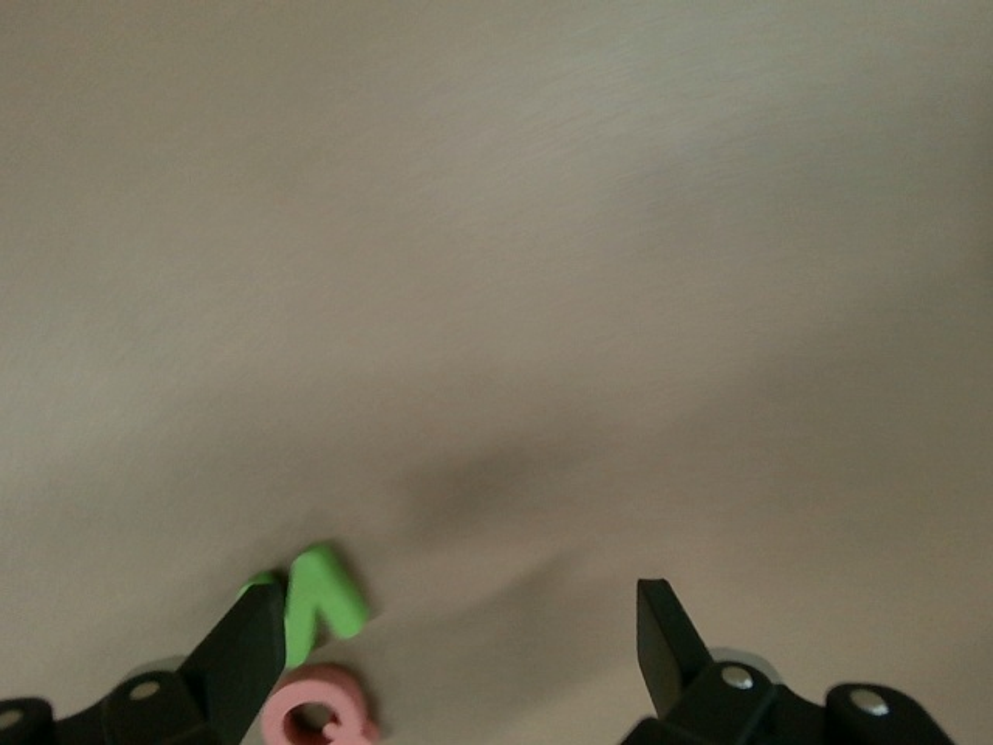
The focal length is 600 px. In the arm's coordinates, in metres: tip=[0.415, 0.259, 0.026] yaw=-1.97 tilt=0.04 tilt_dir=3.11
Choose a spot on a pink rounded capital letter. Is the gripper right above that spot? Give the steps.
Pink rounded capital letter: at (326, 686)
Where the gripper would land: (464, 543)
Error right in the picture ≈ -0.045 m
Error up in the picture ≈ -0.044 m
Picture right, in the arm's axes = (cos(yaw), sin(yaw)) = (cos(-1.97), sin(-1.97)) = (-0.389, -0.921)
Picture up, in the arm's axes = (-sin(yaw), cos(yaw)) = (0.921, -0.389)
Move = error right × picture right + error up × picture up = -0.045 × (-0.389, -0.921) + (-0.044) × (0.921, -0.389) = (-0.023, 0.059) m
New position = tip + move = (0.415, 0.259) + (-0.023, 0.059) = (0.392, 0.318) m
Length of the move = √((-0.023)² + 0.059²) = 0.063 m
Lined up (within 0.02 m)? 0.063 ≥ 0.02, so no
